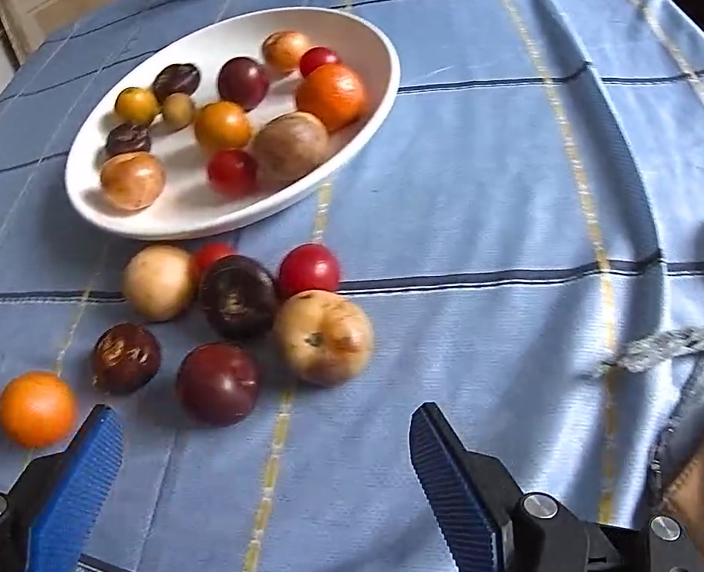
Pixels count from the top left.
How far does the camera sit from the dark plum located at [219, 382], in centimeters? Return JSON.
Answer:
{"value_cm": 19.7}
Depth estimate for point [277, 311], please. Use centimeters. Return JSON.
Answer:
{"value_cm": 23.1}
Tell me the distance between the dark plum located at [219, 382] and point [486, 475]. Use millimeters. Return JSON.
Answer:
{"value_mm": 138}
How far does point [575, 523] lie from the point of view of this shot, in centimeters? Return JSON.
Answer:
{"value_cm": 7.2}
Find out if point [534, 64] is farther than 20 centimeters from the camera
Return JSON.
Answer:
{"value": true}
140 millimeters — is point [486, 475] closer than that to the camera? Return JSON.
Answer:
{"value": true}
